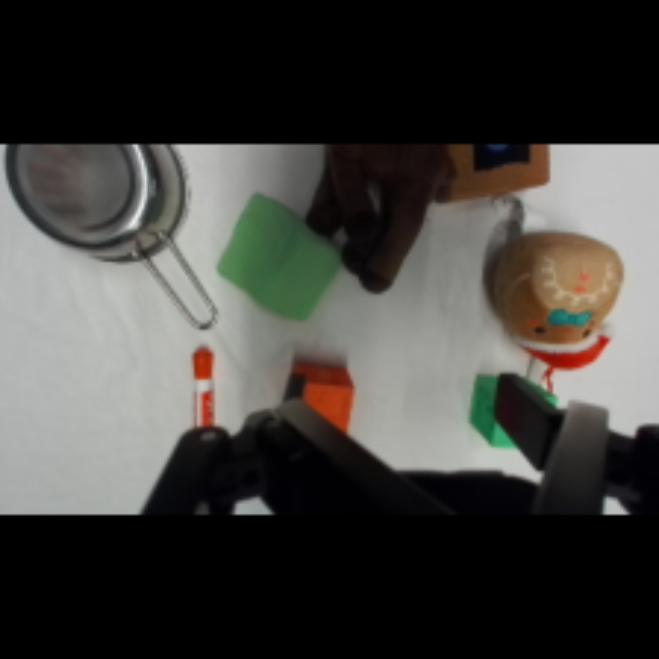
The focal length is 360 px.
the duller green block at (272,254) span across: 3.7 inches
depth at the duller green block at (272,254): 12.4 inches
